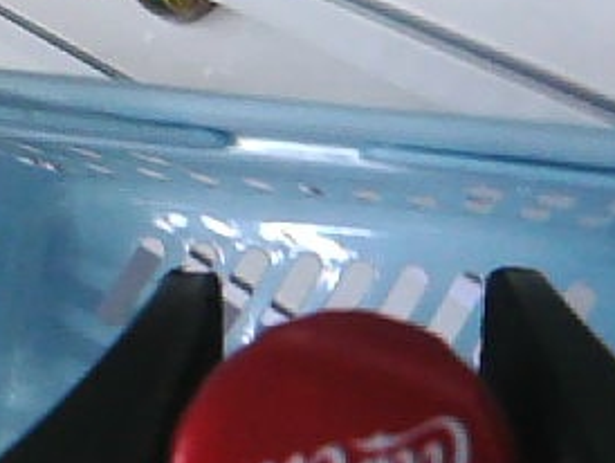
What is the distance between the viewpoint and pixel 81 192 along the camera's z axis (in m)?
0.441

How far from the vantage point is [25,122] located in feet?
0.837

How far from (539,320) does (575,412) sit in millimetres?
17

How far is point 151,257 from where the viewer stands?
449 mm

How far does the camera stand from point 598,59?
1.200 feet

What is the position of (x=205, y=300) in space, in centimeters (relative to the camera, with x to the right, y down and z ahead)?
(-1.0, 0.7, 11.2)

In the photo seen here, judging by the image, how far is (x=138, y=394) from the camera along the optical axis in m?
0.092

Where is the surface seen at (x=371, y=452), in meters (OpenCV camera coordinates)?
(0.005, 0.016, 0.086)

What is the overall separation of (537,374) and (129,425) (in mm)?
35

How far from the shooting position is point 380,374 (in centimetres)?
9.5

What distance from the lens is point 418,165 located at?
23.0cm

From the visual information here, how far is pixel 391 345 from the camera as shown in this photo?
99mm

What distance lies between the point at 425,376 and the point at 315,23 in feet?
1.130

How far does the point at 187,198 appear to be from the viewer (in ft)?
1.477

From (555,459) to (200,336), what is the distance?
0.120 feet

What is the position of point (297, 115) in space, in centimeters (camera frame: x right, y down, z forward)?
(-0.2, -2.4, 23.0)
